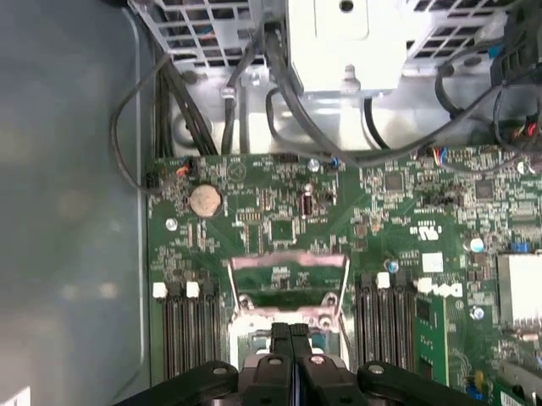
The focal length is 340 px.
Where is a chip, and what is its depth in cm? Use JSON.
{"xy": [392, 179], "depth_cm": 21.7}
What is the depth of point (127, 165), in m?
0.201
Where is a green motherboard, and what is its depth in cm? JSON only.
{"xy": [383, 255], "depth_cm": 21.6}
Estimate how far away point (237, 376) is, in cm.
10.6
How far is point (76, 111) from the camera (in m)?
0.151
